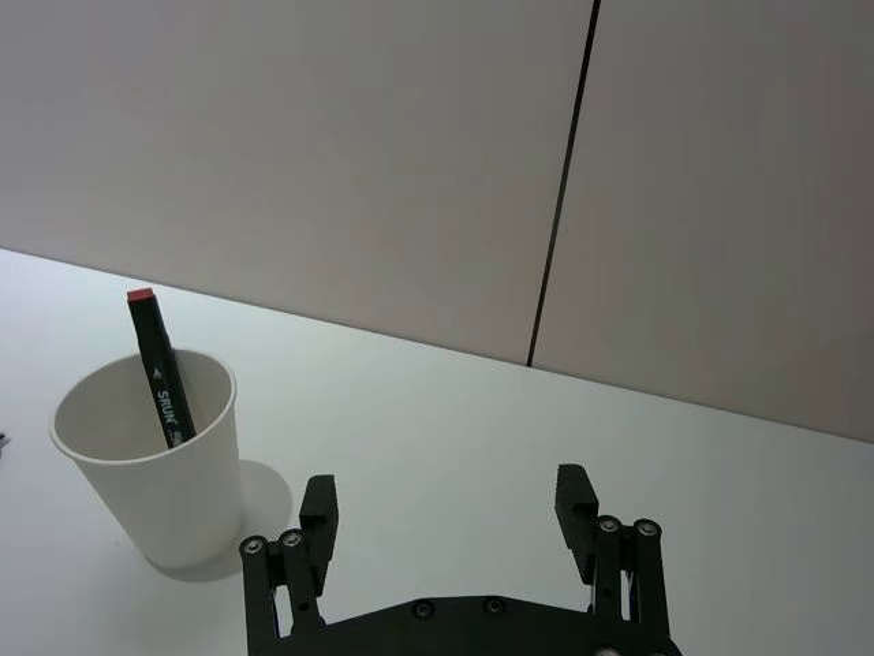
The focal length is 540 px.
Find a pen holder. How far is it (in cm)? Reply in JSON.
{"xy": [174, 499], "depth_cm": 27.7}
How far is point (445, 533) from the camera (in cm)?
36.2
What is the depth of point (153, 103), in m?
0.465
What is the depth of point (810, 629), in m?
0.324
